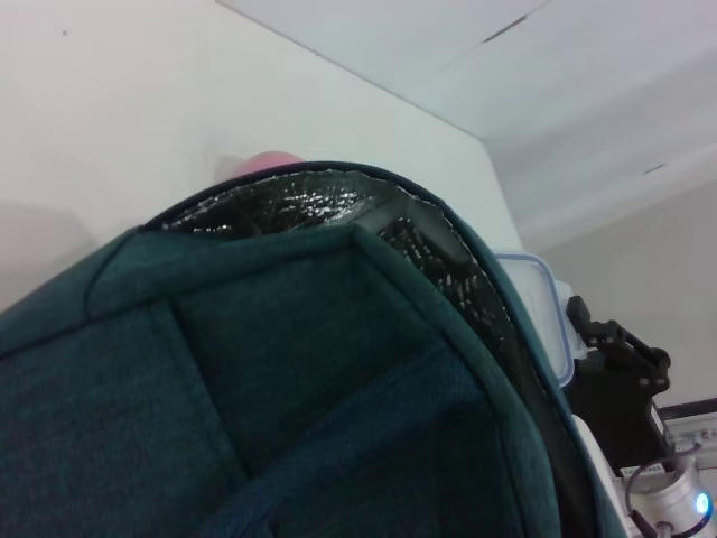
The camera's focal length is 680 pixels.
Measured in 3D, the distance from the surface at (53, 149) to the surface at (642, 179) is 123.0 centimetres.
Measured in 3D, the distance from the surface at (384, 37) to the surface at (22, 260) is 39.3 centimetres.
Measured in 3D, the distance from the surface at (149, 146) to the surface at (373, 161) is 26.7 centimetres.
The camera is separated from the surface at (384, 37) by 59.3 centimetres.
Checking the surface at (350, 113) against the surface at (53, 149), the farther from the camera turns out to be the surface at (350, 113).
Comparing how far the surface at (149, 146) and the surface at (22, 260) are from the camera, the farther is the surface at (149, 146).
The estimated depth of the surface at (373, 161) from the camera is 61.8 centimetres.
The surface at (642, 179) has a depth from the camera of 133.3 centimetres.
